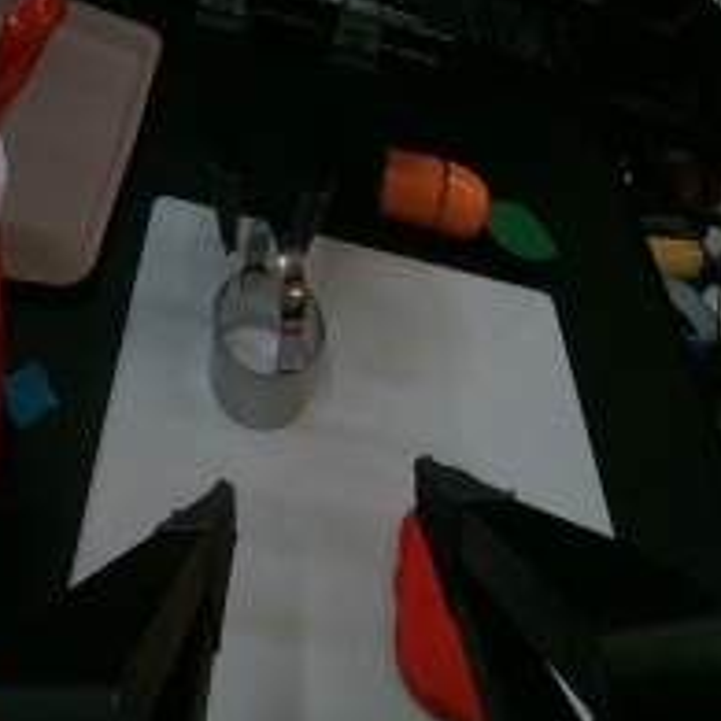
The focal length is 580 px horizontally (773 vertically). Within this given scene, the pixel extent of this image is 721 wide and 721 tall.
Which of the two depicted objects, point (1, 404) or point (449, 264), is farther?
point (449, 264)

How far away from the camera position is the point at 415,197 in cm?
38.7

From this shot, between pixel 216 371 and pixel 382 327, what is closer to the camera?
pixel 216 371

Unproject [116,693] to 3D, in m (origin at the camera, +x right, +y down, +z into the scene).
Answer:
(-0.030, 0.031, 0.067)

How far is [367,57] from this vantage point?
0.25 m

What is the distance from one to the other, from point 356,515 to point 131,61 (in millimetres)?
299

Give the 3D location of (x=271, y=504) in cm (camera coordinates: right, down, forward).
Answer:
(-4.2, 5.1, 26.6)

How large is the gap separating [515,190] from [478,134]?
0.180ft

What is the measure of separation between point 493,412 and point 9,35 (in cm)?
27.7

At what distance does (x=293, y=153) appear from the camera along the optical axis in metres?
0.41

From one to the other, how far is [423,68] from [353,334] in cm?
27.3

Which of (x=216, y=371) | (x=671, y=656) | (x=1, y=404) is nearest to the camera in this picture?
(x=671, y=656)

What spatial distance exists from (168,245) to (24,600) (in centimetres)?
16.8

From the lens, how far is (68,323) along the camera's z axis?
0.929 ft

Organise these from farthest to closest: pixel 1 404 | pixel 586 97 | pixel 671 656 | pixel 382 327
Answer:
pixel 586 97 > pixel 382 327 > pixel 1 404 > pixel 671 656

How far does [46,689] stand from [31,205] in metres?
0.30

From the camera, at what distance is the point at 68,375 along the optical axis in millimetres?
268

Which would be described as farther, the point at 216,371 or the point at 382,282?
the point at 382,282

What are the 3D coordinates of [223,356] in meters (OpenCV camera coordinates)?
(-0.065, -0.001, 0.272)

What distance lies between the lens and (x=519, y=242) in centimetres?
41.4

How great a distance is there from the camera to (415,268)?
1.258 ft

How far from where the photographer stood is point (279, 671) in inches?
9.01

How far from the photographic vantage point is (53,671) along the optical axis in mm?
69
